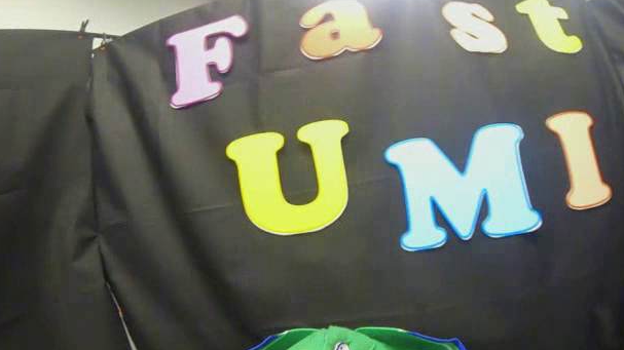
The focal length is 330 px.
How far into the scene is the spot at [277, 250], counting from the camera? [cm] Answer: 82.4cm.
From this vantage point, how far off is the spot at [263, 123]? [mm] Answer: 868mm.
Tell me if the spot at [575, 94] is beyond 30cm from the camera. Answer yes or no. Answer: Yes.
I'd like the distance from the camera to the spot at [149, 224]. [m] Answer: 0.849m.
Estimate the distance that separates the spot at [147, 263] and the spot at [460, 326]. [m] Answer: 0.876m.
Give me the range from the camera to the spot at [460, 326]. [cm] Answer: 68.3cm.
